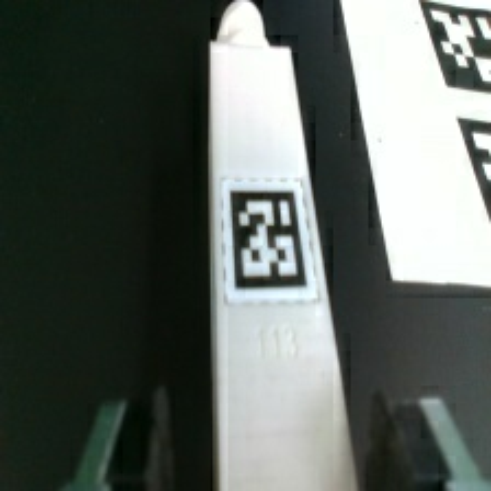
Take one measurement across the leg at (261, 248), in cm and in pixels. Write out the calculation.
True span ≈ 3.0 cm
Edge pixels: (210, 254), (319, 243)
Apparent span = √((319 - 210)² + (254 - 243)²) = 110 px
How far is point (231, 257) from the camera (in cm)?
9.3
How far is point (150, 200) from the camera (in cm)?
13.6
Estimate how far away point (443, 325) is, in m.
0.129
